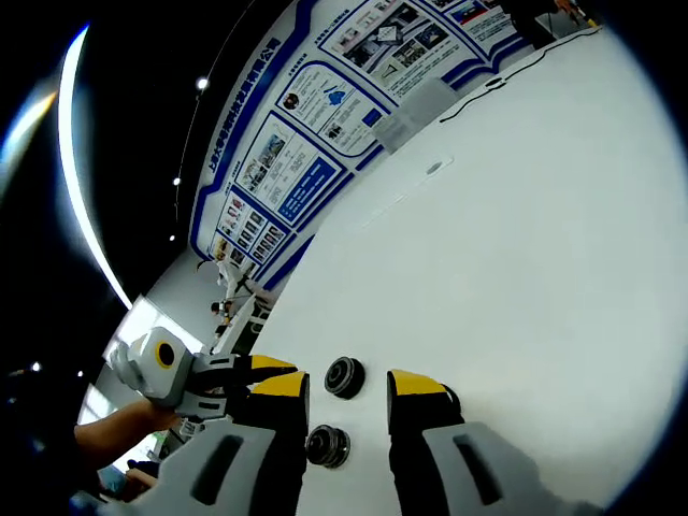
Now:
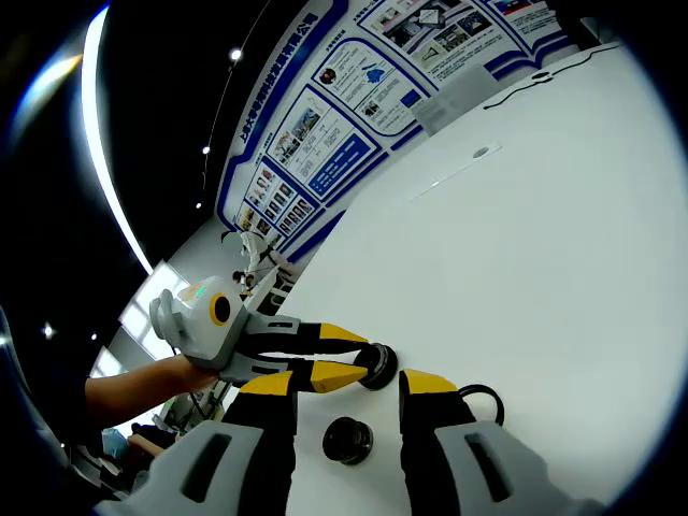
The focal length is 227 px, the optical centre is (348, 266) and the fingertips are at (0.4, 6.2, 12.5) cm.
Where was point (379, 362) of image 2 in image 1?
[347, 374]
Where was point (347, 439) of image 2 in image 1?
[327, 444]
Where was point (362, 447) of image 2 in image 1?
[340, 451]
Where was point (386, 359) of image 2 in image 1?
[353, 370]
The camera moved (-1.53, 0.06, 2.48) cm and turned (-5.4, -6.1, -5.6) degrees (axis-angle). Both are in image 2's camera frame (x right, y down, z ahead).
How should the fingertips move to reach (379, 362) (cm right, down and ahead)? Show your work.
In image 1: (347, 374)
Lens distortion: too large to triangulate
Depth ≈ 18.3 cm
Right of the camera ≈ 2.7 cm
Down from the camera ≈ 8.4 cm
From the fingertips = (right, down, depth) - fingertips = (2.7, 8.4, 18.3) - (0.4, 6.2, 12.5) = (2.3, 2.2, 5.8) cm
Between the fingers? no
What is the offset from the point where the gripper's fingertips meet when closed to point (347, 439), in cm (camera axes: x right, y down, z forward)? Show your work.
In image 1: (327, 444)
Lens distortion: too large to triangulate
Depth ≈ 13.7 cm
Right of the camera ≈ 0.0 cm
Down from the camera ≈ 13.3 cm
From the fingertips = (right, down, depth) - fingertips = (0.0, 13.3, 13.7) - (0.4, 6.2, 12.5) = (-0.4, 7.1, 1.2) cm
Between the fingers? no
